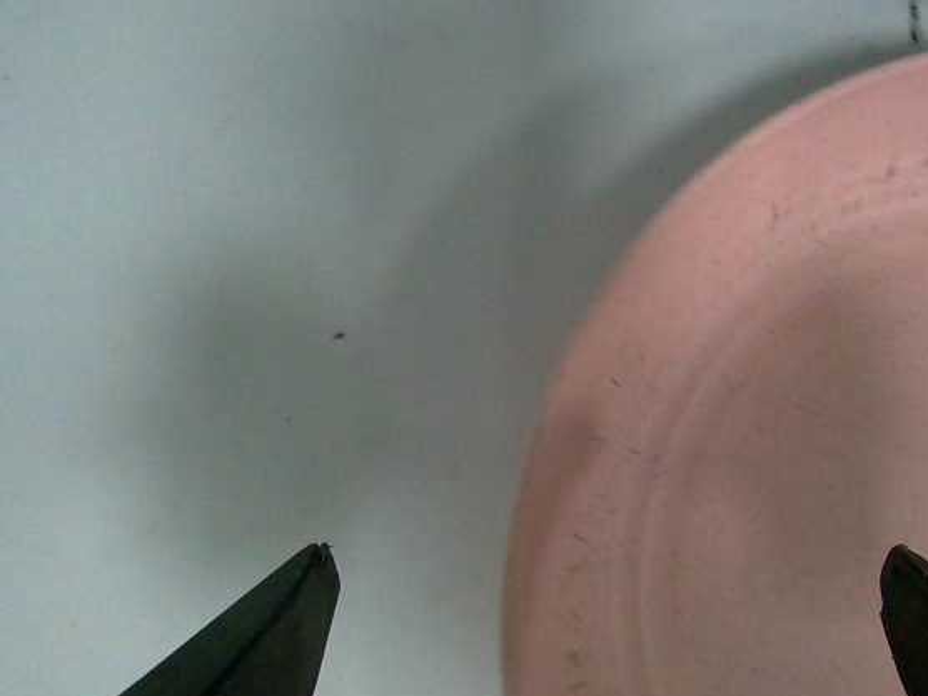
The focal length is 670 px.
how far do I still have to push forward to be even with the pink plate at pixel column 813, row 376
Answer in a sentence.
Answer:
In the pointing direction, the distance still to close between the jaws and the pink plate at pixel column 813, row 376 is 0.049 m.
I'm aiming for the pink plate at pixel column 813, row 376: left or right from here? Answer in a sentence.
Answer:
Relative to my fingers, the pink plate at pixel column 813, row 376 is on my right.
